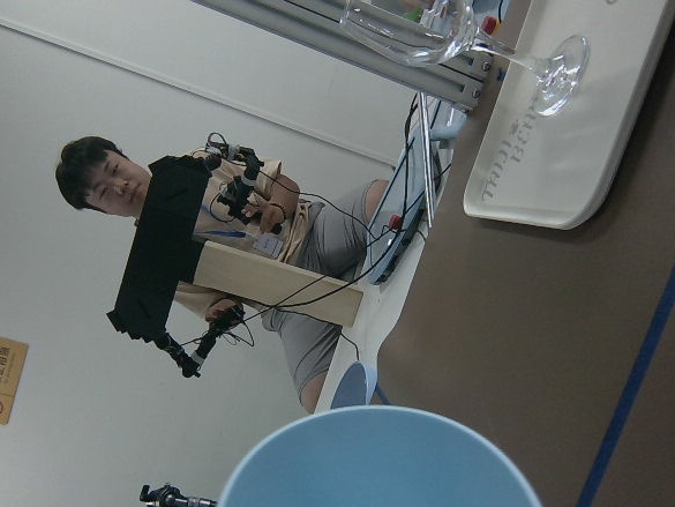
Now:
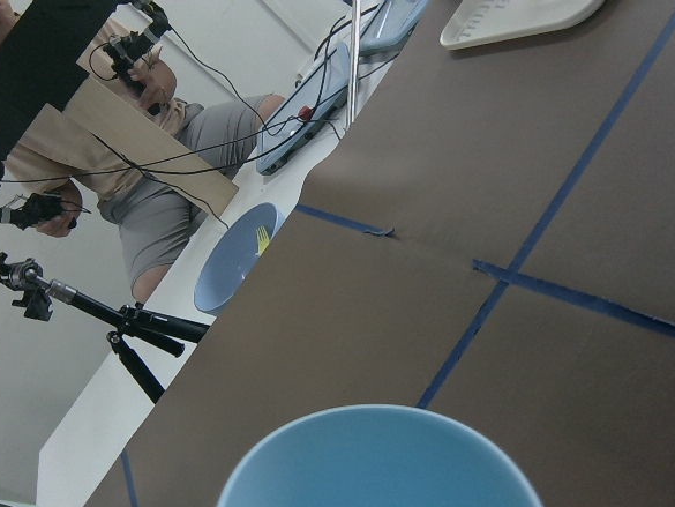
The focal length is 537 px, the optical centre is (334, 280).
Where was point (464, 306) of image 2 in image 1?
out of view
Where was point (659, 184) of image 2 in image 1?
out of view
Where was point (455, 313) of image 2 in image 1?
out of view
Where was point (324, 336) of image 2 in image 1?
out of view
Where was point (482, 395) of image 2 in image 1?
out of view
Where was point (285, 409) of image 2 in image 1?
out of view
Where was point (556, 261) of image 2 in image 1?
out of view
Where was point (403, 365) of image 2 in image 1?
out of view
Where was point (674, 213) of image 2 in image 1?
out of view
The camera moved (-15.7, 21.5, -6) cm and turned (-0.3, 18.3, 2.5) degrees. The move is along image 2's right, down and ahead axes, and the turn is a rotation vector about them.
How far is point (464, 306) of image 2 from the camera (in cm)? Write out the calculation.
Match in image 1: out of view, so can't triangulate
Depth ≈ 40.0 cm
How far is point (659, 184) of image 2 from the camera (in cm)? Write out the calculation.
Match in image 1: out of view, so can't triangulate
Depth ≈ 33.4 cm
